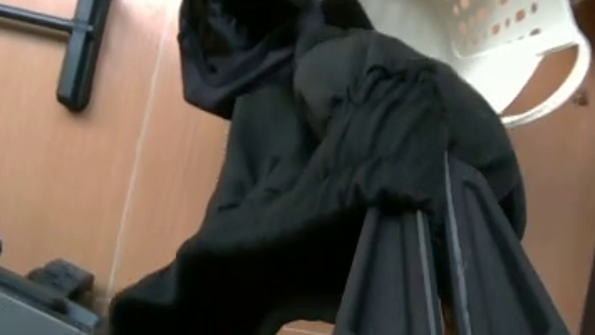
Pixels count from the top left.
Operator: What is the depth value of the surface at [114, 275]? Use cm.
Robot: Estimated at 91 cm.
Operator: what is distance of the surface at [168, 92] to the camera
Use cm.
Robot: It's roughly 92 cm from the lens.
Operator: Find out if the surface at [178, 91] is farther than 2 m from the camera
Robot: Nope.
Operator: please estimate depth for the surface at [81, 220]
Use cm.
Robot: Looks like 91 cm.
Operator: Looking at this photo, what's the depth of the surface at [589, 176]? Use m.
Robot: Roughly 0.96 m.
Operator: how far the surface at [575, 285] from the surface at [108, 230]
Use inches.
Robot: Around 32 in, point to point.
